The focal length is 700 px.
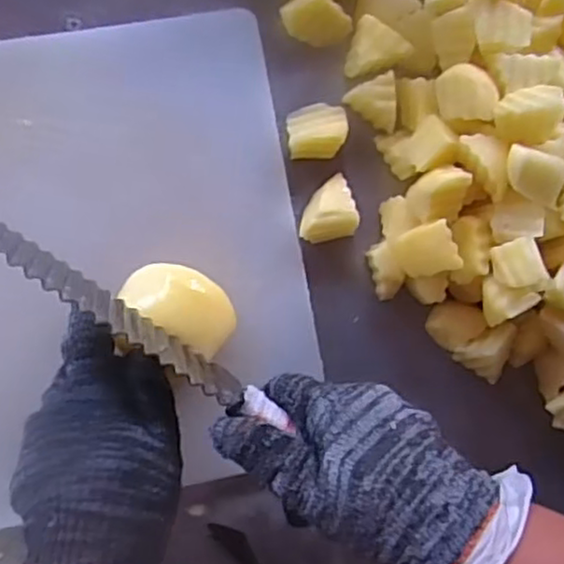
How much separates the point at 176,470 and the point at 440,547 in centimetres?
11.8

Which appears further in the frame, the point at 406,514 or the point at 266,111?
the point at 266,111

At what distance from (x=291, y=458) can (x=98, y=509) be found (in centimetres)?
8.2

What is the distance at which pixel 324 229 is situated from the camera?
384 millimetres

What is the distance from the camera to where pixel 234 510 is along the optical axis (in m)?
0.400

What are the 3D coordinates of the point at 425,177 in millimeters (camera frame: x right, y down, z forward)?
(77, -56, 370)

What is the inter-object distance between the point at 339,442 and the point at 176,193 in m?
0.165

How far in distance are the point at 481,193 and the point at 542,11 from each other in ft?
0.360

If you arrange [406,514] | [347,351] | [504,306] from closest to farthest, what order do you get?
[406,514] < [504,306] < [347,351]

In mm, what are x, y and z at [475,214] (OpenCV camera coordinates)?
(107, -37, 382)

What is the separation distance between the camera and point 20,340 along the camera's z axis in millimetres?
387

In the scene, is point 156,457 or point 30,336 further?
point 30,336

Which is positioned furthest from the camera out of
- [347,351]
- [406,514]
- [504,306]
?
[347,351]

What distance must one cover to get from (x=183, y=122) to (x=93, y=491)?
197mm

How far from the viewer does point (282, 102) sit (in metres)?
0.399

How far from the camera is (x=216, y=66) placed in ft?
1.257

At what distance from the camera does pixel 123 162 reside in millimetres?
376

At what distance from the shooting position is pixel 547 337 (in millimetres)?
391

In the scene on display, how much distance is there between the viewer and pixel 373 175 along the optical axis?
16.83 inches

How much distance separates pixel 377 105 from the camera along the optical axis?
0.383 m

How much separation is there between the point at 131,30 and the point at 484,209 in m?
0.216

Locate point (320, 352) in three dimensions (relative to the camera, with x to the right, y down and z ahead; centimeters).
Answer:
(2.2, 4.0, 39.4)

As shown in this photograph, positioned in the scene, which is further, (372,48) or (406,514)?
(372,48)
